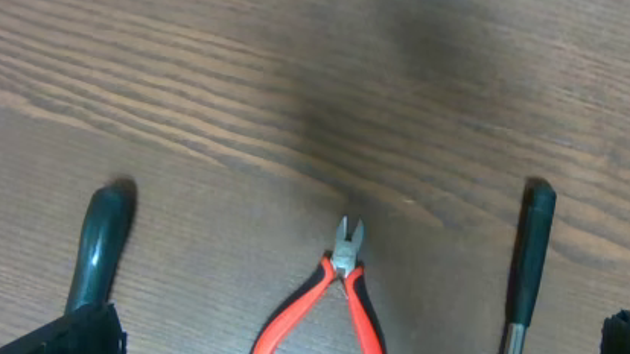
Query: I need the actual distance from the spot at pixel (169, 262) to the spot at pixel (9, 93), not the on-screen one. (in cm) Use a full sentence.
Result: A straight line from the spot at pixel (169, 262) to the spot at pixel (9, 93) would be 14.6 centimeters long.
Query: Distance of the spot at pixel (137, 225) from the lens? (in cm) Use a full sentence.
Result: Seen from the camera, the spot at pixel (137, 225) lies at a depth of 29.7 centimeters.
Query: quick check: the spot at pixel (585, 315) or the spot at pixel (9, 93) closer to cam? Use a full sentence.
Result: For the spot at pixel (585, 315) versus the spot at pixel (9, 93), closer to the camera is the spot at pixel (585, 315).
Query: The spot at pixel (262, 330) is how far from the camera? (in cm) Use a full sentence.
Result: In this image, the depth of the spot at pixel (262, 330) is roughly 28.1 centimeters.
Query: distance camera the spot at pixel (107, 319)
(in cm) Use a full sentence.
Result: Judging by eye, the spot at pixel (107, 319) is 9.6 centimeters from the camera.
Query: In this image, which is closer: the spot at pixel (169, 262) or the spot at pixel (38, 347)? Use a full sentence.
Result: Of the spot at pixel (169, 262) and the spot at pixel (38, 347), the shallower in depth is the spot at pixel (38, 347).
Query: Using depth, how far is the spot at pixel (107, 319) from the spot at pixel (585, 315)? (in cm) Use a full sentence.
Result: The 3D distance between the spot at pixel (107, 319) and the spot at pixel (585, 315) comes to 27.0 centimeters.
Query: I need the actual distance from the spot at pixel (262, 330) to the spot at pixel (38, 347), not the on-screen one. (in cm) Use a full sentence.
Result: The spot at pixel (38, 347) lies at a distance from the spot at pixel (262, 330) of about 21.1 centimeters.
